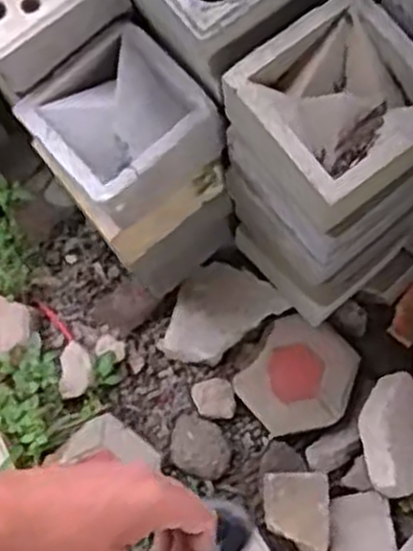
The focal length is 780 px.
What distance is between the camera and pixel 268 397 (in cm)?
132.3

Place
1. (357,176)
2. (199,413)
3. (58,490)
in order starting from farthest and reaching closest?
(199,413), (357,176), (58,490)

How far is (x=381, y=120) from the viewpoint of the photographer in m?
0.931

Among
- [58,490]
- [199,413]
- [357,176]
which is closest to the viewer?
[58,490]

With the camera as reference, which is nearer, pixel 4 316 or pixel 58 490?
pixel 58 490

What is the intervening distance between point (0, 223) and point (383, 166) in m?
0.787

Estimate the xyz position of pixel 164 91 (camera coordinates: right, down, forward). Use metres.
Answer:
(-0.053, -0.240, 1.056)

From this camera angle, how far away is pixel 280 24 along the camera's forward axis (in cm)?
96.0

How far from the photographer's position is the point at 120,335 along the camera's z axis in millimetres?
1420

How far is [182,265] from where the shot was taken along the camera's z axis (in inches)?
53.40

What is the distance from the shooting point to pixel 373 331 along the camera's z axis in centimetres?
135.6

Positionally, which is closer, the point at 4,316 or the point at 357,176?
the point at 357,176

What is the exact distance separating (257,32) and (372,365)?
2.064 feet

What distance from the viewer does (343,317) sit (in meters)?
1.361

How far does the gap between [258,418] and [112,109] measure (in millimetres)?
576

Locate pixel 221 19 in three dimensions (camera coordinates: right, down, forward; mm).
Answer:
(18, -288, 909)

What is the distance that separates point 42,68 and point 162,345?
20.50 inches

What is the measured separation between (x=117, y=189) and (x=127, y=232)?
4.31 inches

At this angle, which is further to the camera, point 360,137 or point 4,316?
point 4,316

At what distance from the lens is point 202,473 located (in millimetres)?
1327

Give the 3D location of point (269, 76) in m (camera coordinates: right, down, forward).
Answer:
(0.077, -0.237, 0.957)

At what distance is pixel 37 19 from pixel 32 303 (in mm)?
580

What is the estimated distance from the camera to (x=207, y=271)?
1.389m
